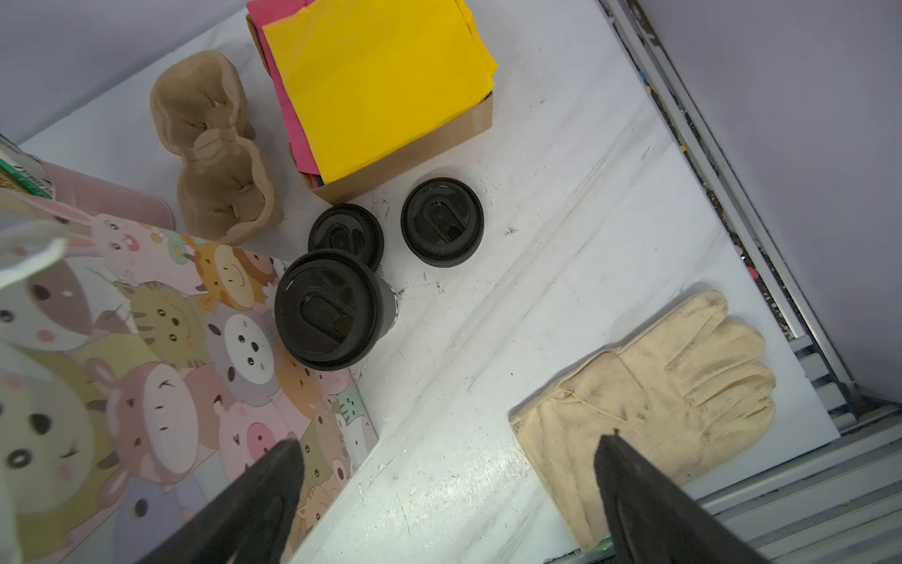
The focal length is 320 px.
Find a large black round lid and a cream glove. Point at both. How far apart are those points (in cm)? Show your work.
Large black round lid: at (443, 222), depth ≈ 32.8 cm
Cream glove: at (681, 388), depth ≈ 30.7 cm
Difference in the image plane ≈ 27.8 cm
Depth difference = 32.8 - 30.7 = 2.1 cm
Straight-line distance = √(difference in the image plane² + depth difference²) = √(27.8² + 2.1²) = 27.9 cm
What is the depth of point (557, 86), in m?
0.356
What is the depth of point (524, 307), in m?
0.340
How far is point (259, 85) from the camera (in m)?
0.404
